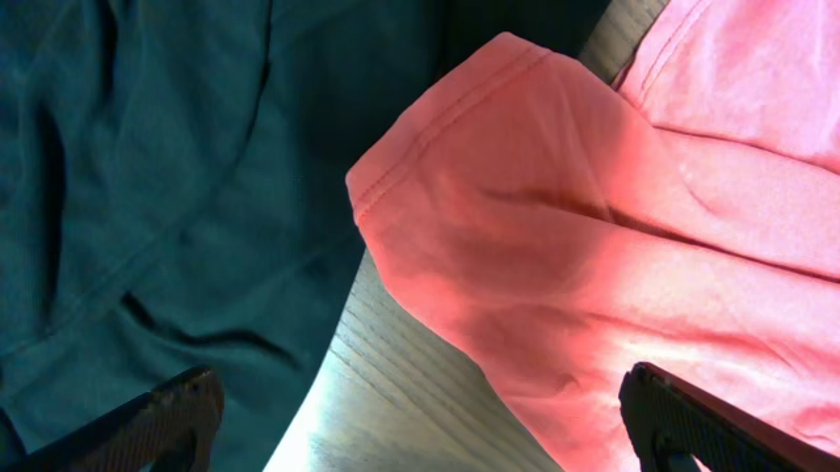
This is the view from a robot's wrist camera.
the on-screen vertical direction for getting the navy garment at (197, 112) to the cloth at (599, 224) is down
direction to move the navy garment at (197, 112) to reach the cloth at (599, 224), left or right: right
